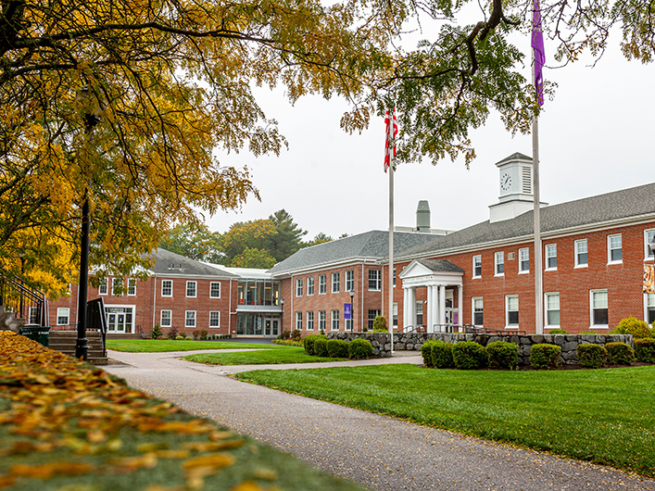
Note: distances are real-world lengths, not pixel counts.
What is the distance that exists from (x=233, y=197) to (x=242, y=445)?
7.19 meters

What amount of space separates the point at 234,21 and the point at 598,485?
20.2 feet

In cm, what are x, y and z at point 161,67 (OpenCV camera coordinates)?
(-215, -231, 789)

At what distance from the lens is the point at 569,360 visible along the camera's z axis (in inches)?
715

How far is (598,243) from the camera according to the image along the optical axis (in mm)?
30635

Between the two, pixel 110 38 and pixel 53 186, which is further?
pixel 53 186

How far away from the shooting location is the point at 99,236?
37.7 feet

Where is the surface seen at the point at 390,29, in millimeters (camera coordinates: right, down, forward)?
(874, -3000, 8423)

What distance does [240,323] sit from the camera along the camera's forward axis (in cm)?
6298

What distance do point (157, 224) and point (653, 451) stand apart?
746cm

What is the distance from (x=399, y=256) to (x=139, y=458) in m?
45.0

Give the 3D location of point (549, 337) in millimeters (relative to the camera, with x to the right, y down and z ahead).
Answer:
(6717, 2784, 18303)

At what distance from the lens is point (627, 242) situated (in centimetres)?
2907

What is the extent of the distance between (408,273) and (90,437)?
39.8 m

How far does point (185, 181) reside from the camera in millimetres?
8329

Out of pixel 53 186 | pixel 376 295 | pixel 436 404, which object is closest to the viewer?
pixel 53 186

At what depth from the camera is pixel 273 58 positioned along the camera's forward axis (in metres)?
8.23

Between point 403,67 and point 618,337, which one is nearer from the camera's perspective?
point 403,67

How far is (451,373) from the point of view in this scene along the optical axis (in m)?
16.4

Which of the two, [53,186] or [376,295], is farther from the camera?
[376,295]

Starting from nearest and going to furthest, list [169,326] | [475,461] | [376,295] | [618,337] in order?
1. [475,461]
2. [618,337]
3. [376,295]
4. [169,326]

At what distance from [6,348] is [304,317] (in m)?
50.6

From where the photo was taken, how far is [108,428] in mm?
1406
